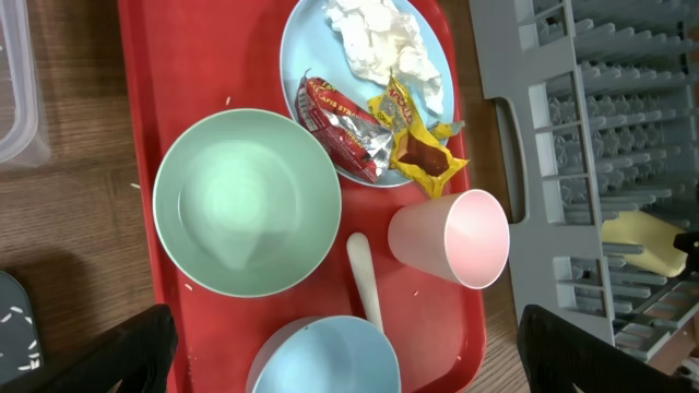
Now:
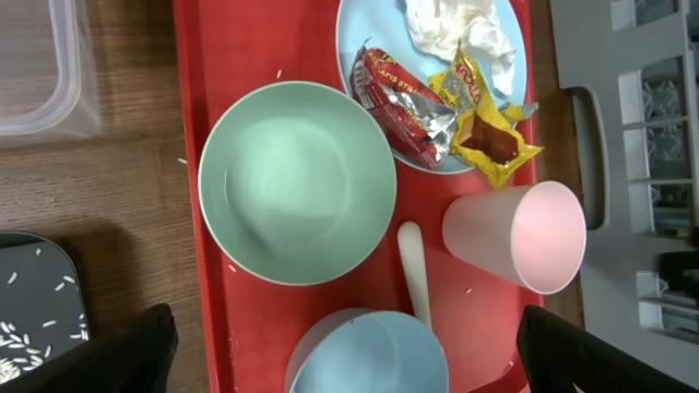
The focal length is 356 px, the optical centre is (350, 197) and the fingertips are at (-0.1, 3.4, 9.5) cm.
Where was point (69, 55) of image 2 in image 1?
[27, 93]
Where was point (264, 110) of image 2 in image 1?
[215, 136]
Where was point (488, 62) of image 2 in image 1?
[420, 86]
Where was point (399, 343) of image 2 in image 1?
[353, 346]
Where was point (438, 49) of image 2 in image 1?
[374, 75]
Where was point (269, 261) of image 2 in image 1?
[225, 277]
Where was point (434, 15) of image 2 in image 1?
[368, 46]
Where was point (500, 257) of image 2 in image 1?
[438, 260]
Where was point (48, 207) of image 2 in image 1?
out of view
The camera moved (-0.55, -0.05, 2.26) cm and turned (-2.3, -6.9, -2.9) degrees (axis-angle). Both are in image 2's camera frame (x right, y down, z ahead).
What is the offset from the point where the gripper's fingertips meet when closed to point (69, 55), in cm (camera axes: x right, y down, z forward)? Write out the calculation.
In image 1: (27, 93)
Lens distortion: small
Without the rotation = (27, 93) rotated by (2.3, 6.9, 2.9) degrees = (100, 74)
Parallax in x = 100 - 69 = 31 px
Pixels from centre = 100 - 350 = -250 px
Depth = (focal length * move right - pixels from centre * move ahead) / parallax = (356 * (-0.55) - (-250) * 2.26) / 31 = (-195.8 - (-565)) / 31 = 369.2 / 31 = 11.9 cm
Right of the camera ~ -9.5 cm
Down from the camera ~ -4.9 cm
From the fingertips = (right, down, depth) - fingertips = (-9.5, -4.9, 11.9) - (-0.1, 3.4, 9.5) = (-9.4, -8.3, 2.4) cm
Would closing now pinch that exact spot? no
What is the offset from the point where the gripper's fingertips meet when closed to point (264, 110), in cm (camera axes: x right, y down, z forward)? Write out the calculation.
In image 1: (215, 136)
Lens distortion: small
Without the rotation = (215, 136) rotated by (2.3, 6.9, 2.9) degrees = (265, 118)
Parallax in y = 118 - 110 = 8 px, too small to triangulate
Estimated depth ~ 22.1 cm
Right of the camera = (x - centre x) * depth / focal length = (264 - 350) * 22.1 / 356 = -5.3 cm
Down from the camera = (y - centre y) * depth / focal length = (110 - 197) * 22.1 / 356 = -5.4 cm
From the fingertips = (right, down, depth) - fingertips = (-5.3, -5.4, 22.1) - (-0.1, 3.4, 9.5) = (-5.2, -8.8, 12.6) cm
Would closing now pinch that exact spot? no
